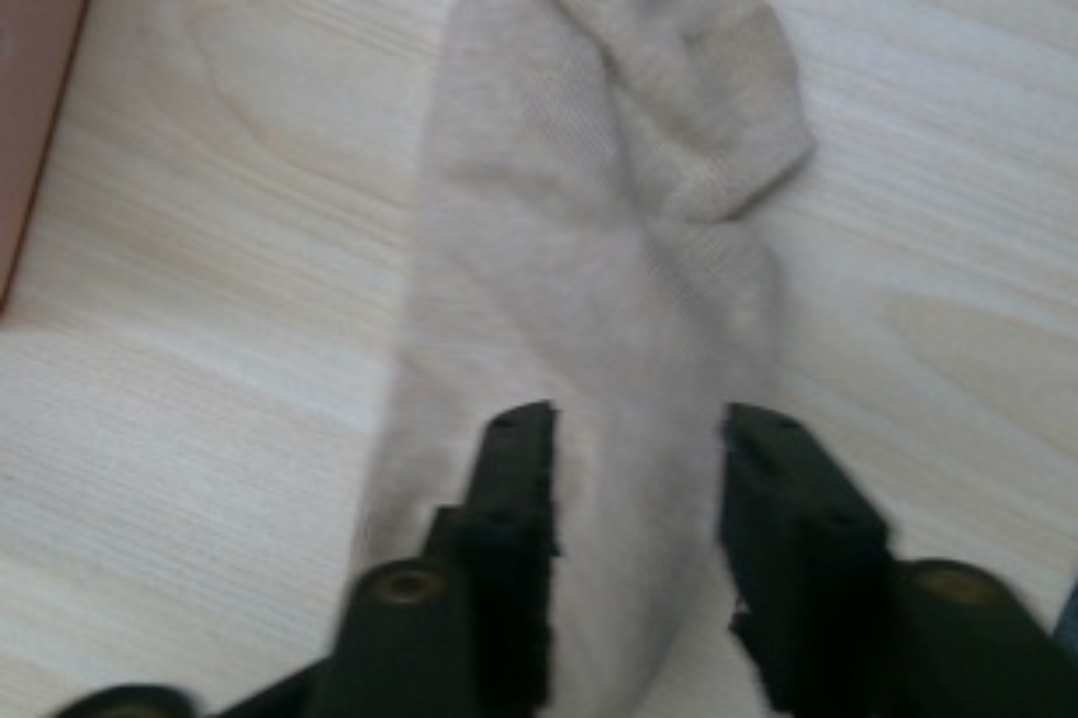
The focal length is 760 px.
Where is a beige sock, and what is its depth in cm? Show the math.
Position in the image: (617, 127)
Opposite edges: (403, 329), (769, 391)
Size in the image = √((769 - 403)² + (391 - 329)²) = 371 px
True size ≈ 7.7 cm
Depth = focal length · true size / size in the image = 760 · 7.7 / 371 = 15.8 cm
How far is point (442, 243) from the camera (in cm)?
16.0
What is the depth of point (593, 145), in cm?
15.0
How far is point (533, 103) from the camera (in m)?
0.150
